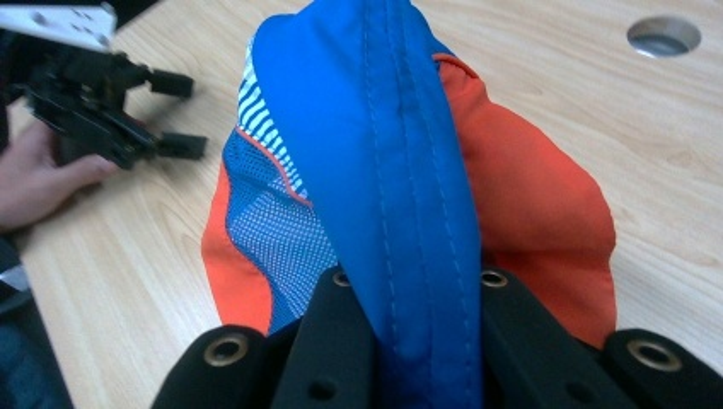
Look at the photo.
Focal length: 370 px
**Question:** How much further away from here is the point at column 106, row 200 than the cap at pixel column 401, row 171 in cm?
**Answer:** 27.6

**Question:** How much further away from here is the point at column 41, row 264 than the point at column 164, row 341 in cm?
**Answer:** 6.0

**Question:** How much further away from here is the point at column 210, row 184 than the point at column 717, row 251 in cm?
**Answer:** 11.4

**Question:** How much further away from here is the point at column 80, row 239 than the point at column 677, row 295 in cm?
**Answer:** 12.3

